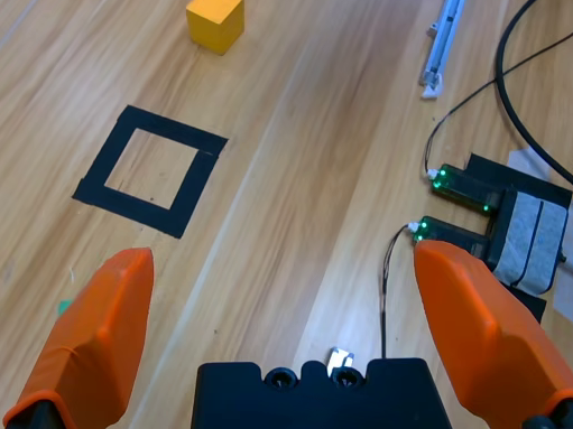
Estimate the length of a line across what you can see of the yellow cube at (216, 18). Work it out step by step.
Actual size ≈ 5.7 cm
Edges: (189, 4), (242, 31)
Apparent size = √((242 − 189)² + (31 − 4)²) = 59 px
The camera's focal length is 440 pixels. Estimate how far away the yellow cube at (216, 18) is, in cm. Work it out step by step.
Distance from the camera = focal length × actual size ÷ apparent size = 440 × 5.7 ÷ 59 = 42.5 cm
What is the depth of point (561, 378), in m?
0.084
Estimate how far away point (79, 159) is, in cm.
38.8
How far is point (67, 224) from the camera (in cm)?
36.7
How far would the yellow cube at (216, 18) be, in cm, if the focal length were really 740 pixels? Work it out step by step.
Distance from the camera = focal length × actual size ÷ apparent size = 740 × 5.7 ÷ 59 = 71.5 cm
